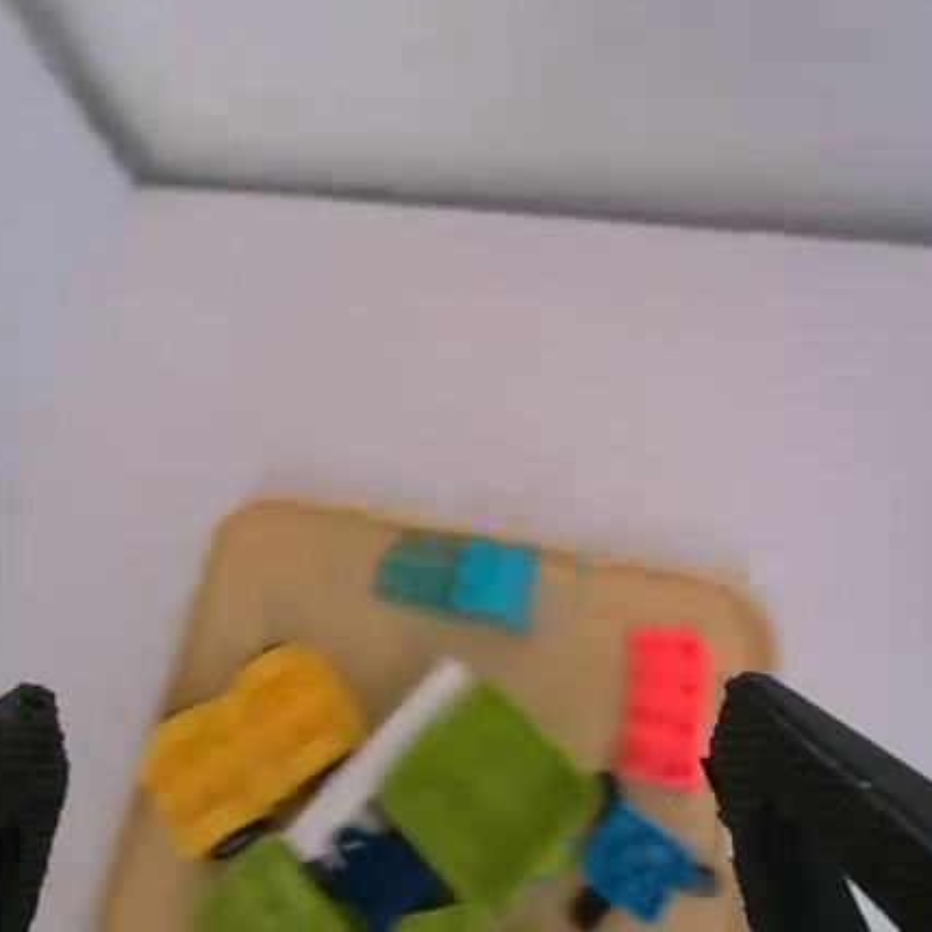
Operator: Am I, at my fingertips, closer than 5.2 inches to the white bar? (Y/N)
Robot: N.
